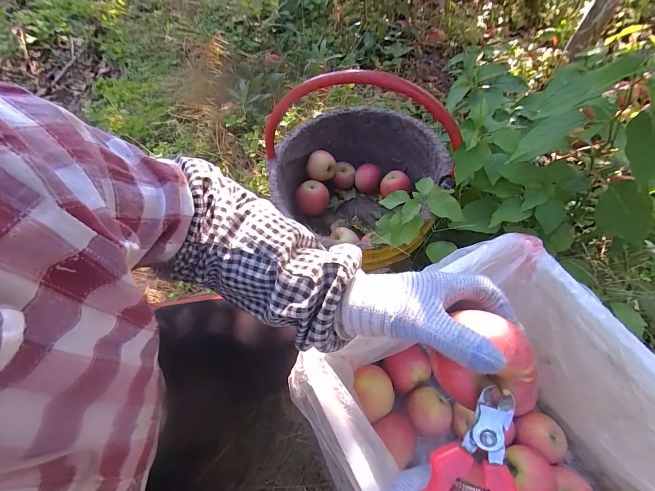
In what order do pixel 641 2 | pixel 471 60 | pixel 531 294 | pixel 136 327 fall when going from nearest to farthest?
pixel 136 327 < pixel 531 294 < pixel 471 60 < pixel 641 2

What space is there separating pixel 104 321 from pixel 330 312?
147 mm

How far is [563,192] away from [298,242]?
1.583 ft

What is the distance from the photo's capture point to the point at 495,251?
1.369 ft

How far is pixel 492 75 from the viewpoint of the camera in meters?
0.661

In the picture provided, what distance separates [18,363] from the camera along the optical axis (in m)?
0.153

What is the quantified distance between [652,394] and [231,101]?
43.79 inches

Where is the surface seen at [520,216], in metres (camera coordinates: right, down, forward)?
(0.320, -0.049, 0.516)

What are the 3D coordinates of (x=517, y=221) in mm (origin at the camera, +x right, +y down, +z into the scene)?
(319, -41, 521)

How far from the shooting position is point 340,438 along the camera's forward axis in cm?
32.4

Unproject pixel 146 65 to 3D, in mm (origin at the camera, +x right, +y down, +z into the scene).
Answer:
(-682, -680, 1170)

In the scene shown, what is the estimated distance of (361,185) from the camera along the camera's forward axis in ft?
2.669

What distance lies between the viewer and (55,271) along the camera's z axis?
160mm

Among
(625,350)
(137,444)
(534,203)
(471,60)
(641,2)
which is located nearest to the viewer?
(137,444)

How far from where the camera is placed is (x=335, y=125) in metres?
0.760

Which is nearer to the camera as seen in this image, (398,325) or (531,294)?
(398,325)

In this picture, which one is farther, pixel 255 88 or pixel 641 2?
pixel 641 2

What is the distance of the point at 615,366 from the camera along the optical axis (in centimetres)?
37.8

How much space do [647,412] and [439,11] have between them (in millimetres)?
1435

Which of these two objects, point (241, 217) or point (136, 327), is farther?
point (241, 217)

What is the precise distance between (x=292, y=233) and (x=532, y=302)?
371mm

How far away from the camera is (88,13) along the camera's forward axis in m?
1.416

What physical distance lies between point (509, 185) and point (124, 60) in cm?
138.8
